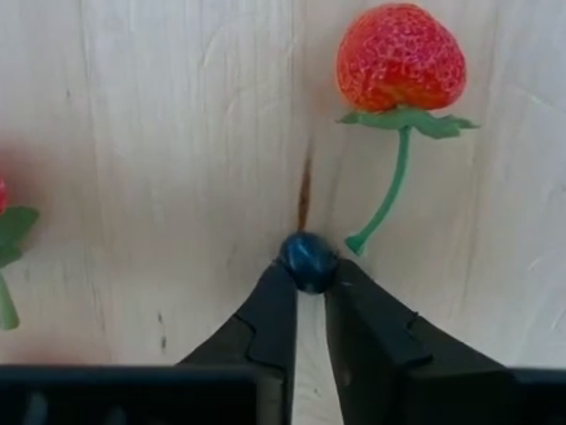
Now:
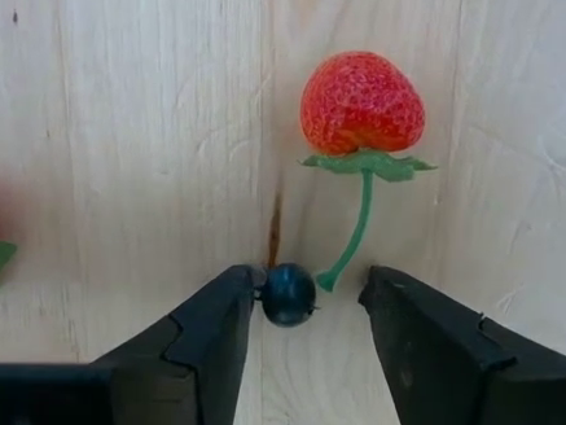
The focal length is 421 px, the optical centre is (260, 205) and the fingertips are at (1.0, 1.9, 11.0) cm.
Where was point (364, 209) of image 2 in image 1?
[399, 169]
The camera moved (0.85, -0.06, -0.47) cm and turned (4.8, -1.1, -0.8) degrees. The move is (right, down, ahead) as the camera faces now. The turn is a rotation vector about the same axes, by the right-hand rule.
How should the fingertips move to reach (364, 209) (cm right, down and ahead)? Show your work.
Match in image 1: (399, 169)
Lens distortion: small
Without the rotation = (399, 169) rotated by (-4.8, 1.1, 0.8) degrees = (408, 206)
Disparity in x = 408 - 364 = 44 px
Pixels from centre = 408 - 260 = 148 px
Depth = (focal length · move right - pixels from centre · move ahead) / disparity = (421 · 0.85 - 148 · (-0.47)) / 44 = (357.85 - (-69.56)) / 44 = 427.41 / 44 = 9.7 cm
Right of the camera = (x - centre x) · depth / focal length = (364 - 260) · 9.7 / 421 = 2.4 cm
Down from the camera = (y - centre y) · depth / focal length = (209 - 205) · 9.7 / 421 = 0.1 cm
Offset = (right, down, depth) - fingertips = (2.4, 0.1, 9.7) - (1.0, 1.9, 11.0) = (1.4, -1.8, -1.3) cm
Would closing now pinch that exact spot? no
